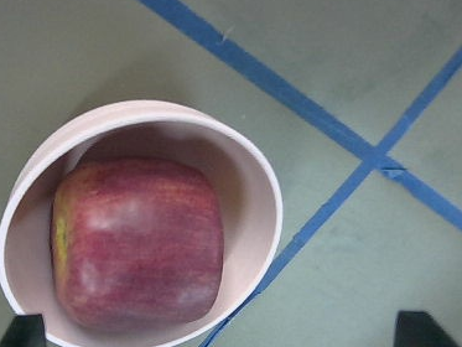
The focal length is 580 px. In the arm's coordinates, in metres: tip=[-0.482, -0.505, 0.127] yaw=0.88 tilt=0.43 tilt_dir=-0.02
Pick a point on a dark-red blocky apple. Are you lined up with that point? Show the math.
Dark-red blocky apple: at (136, 232)
Going straight down, the gripper lands at: (148, 178)
Offset right in the picture ≈ -0.009 m
Offset up in the picture ≈ -0.013 m
Picture right, in the arm's axes = (cos(yaw), sin(yaw)) = (cos(0.88), sin(0.88)) = (0.637, 0.771)
Picture up, in the arm's axes = (-sin(yaw), cos(yaw)) = (-0.771, 0.637)
Move = offset right × picture right + offset up × picture up = -0.009 × (0.637, 0.771) + (-0.013) × (-0.771, 0.637) = (0.004, -0.015) m
Goal = tip + move = (-0.482, -0.505) + (0.004, -0.015) = (-0.478, -0.520) m
Length of the move = √(0.004² + (-0.015)²) = 0.016 m
Lined up (within 0.02 m)? 0.016 < 0.02, so yes
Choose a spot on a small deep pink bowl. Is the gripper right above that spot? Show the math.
Small deep pink bowl: at (244, 215)
Going straight down, the gripper lands at: (148, 178)
Offset right in the picture ≈ 0.045 m
Offset up in the picture ≈ -0.033 m
Picture right, in the arm's axes = (cos(yaw), sin(yaw)) = (cos(0.88), sin(0.88)) = (0.637, 0.771)
Picture up, in the arm's axes = (-sin(yaw), cos(yaw)) = (-0.771, 0.637)
Move = offset right × picture right + offset up × picture up = 0.045 × (0.637, 0.771) + (-0.033) × (-0.771, 0.637) = (0.054, 0.014) m
Goal = tip + move = (-0.482, -0.505) + (0.054, 0.014) = (-0.428, -0.491) m
Length of the move = √(0.054² + 0.014²) = 0.056 m
Lined up (within 0.02 m)? 0.056 ≥ 0.02, so no
